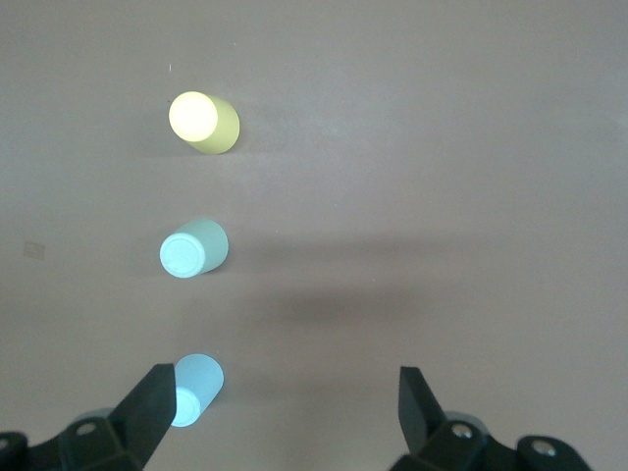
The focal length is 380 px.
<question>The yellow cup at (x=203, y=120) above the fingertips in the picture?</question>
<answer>Yes.</answer>
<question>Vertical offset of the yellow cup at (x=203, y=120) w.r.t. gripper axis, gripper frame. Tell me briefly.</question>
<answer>About 0.162 meters up.</answer>
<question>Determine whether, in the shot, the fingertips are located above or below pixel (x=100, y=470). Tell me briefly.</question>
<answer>In the shot, the fingertips are above pixel (x=100, y=470).</answer>
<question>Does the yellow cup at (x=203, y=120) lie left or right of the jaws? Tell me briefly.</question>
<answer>The yellow cup at (x=203, y=120)? left.</answer>
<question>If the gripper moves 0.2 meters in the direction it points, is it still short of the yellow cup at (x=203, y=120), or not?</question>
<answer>yes</answer>
